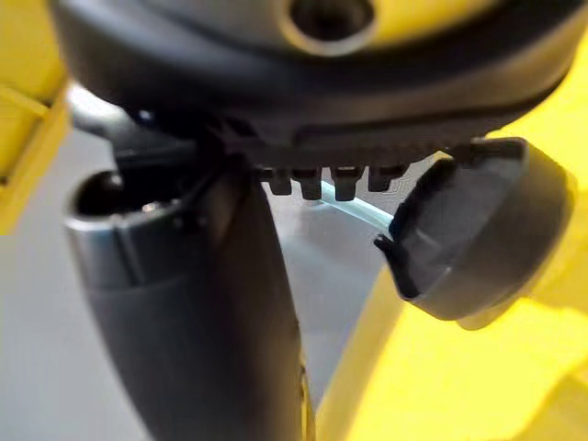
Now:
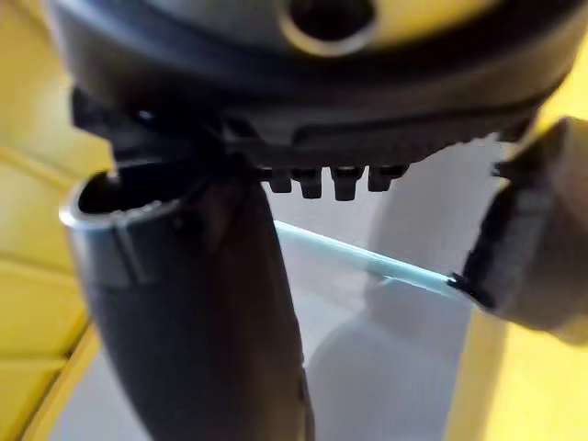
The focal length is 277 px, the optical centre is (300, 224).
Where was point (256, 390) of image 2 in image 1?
on the gripper
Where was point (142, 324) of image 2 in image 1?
on the gripper
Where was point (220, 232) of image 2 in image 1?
on the gripper
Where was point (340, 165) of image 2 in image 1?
on the gripper
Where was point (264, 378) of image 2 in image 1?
on the gripper
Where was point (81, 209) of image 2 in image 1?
on the gripper
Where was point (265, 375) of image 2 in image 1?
on the gripper
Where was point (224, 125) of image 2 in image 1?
on the gripper
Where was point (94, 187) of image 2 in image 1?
on the gripper
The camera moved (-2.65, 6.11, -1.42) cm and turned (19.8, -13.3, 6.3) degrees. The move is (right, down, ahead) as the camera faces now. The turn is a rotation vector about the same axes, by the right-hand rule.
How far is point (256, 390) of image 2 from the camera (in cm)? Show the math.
In image 1: it moves with the camera, so can't triangulate
Estimated depth ≈ 7.5 cm
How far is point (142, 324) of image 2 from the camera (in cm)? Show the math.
In image 1: it moves with the camera, so can't triangulate
Estimated depth ≈ 4.9 cm
